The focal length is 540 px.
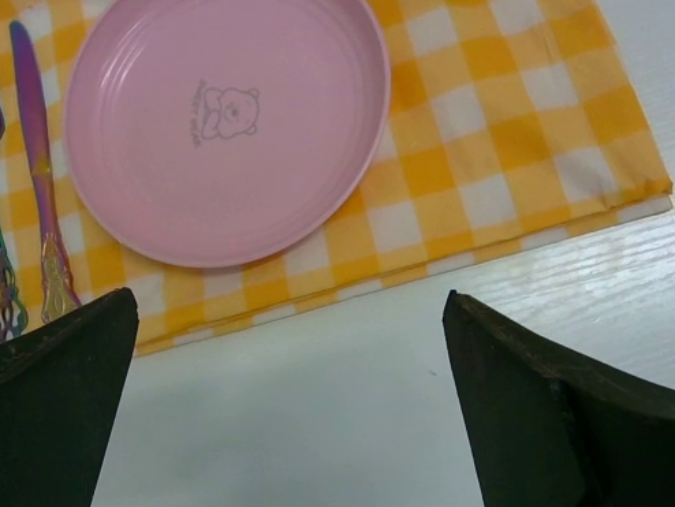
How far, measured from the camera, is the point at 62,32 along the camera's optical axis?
0.355m

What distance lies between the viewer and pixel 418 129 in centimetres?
30.4

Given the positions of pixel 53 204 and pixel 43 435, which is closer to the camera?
pixel 43 435

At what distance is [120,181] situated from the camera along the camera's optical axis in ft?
1.068

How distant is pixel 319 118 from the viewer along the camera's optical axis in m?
0.313

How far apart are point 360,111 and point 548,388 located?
24.1 centimetres

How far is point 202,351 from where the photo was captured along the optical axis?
31.3cm

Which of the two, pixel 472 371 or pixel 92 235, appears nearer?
pixel 472 371

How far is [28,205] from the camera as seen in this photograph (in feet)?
1.122

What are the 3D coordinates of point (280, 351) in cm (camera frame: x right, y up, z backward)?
(-3.3, -5.6, -30.5)

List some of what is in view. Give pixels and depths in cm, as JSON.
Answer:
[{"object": "pink plate", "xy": [226, 103], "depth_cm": 32.6}]

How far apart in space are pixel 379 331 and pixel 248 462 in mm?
104

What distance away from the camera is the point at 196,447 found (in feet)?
1.002

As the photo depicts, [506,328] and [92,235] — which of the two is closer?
[506,328]

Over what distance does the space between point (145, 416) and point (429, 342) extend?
171 mm

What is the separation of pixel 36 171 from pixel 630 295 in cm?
36.4

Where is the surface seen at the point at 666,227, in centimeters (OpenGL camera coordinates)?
(16.8, 1.3, -28.0)

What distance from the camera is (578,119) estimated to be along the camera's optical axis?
285 millimetres
